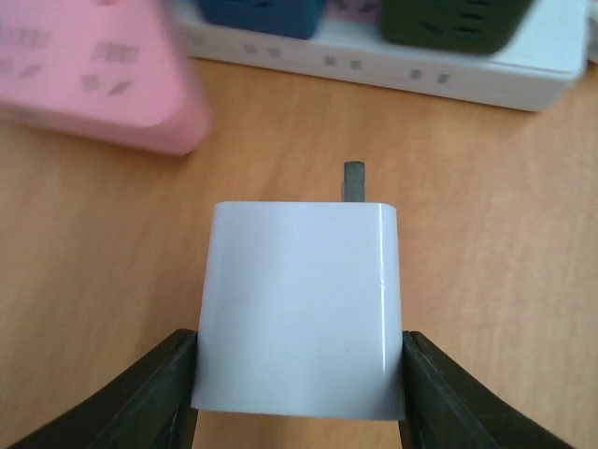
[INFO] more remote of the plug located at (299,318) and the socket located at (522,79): The socket.
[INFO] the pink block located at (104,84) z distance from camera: 0.142 m.
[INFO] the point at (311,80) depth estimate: 0.197 m.
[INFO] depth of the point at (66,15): 0.149 m.
